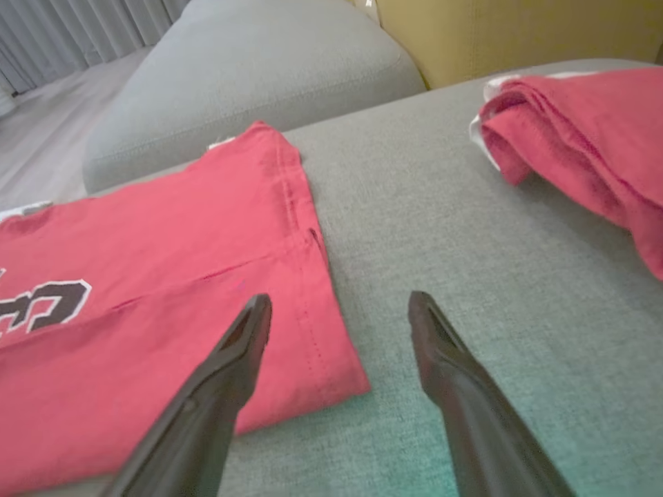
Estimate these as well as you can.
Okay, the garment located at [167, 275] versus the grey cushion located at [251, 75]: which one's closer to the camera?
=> The garment is closer to the camera.
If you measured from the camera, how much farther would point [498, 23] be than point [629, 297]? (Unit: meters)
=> I'd say 0.284 m.
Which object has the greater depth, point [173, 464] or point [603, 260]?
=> Probably point [603, 260].
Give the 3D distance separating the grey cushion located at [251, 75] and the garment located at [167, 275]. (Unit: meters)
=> It comes to 0.432 m.
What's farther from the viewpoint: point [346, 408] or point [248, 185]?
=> Point [248, 185] is the farther one.
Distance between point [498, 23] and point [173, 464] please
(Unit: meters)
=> 0.520 m or so.
